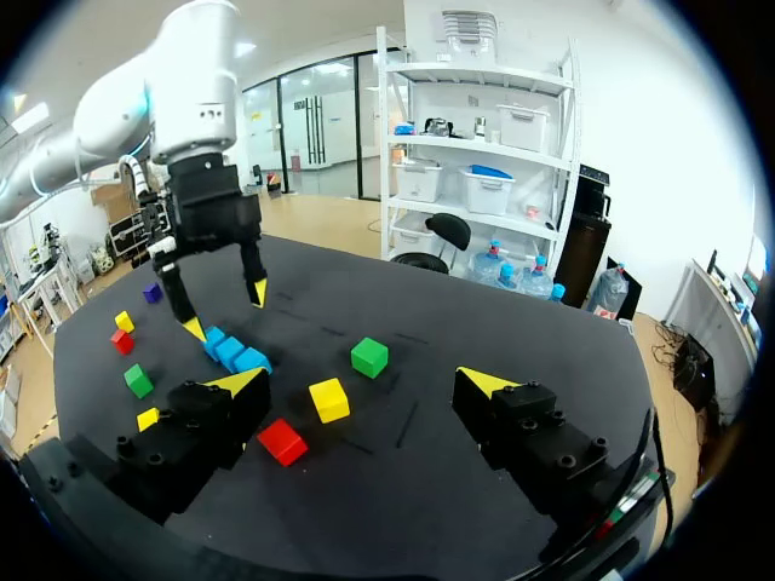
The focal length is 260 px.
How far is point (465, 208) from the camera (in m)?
1.394
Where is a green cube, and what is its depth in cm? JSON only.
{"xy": [369, 354], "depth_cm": 26.9}
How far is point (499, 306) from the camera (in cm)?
37.7
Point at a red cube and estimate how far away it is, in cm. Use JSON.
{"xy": [279, 438], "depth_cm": 18.1}
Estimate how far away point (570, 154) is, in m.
1.141
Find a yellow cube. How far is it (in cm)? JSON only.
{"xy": [329, 398], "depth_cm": 22.0}
